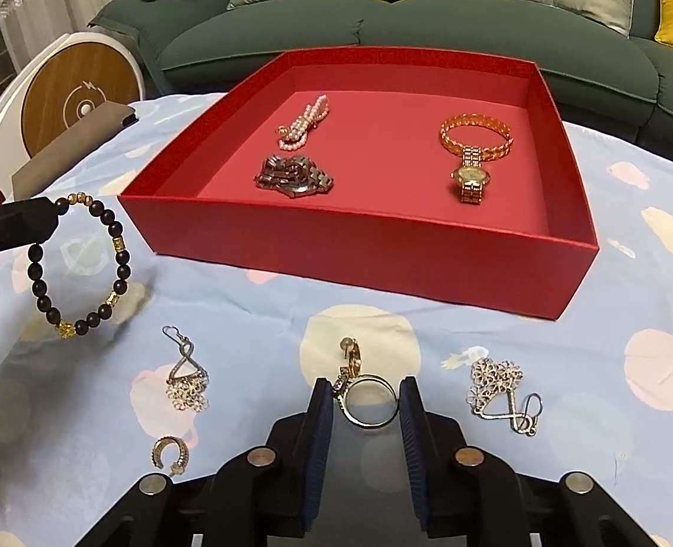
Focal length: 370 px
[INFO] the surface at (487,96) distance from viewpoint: 290 mm.
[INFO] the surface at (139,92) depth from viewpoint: 1016 mm.
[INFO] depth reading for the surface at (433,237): 135 mm.
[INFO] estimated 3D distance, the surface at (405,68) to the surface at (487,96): 81 mm.
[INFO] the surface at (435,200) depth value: 212 mm.
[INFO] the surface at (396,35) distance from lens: 698 mm.
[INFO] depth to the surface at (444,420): 92 mm.
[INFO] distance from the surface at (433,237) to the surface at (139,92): 1297 mm.
